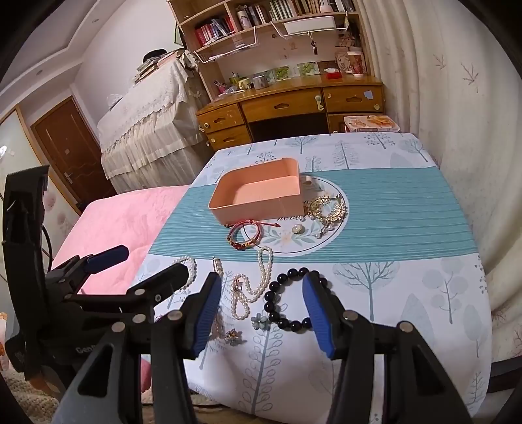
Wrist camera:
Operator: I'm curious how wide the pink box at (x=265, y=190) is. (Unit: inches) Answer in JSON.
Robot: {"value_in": 7.3}
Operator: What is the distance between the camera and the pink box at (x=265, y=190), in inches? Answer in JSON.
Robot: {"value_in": 16.9}
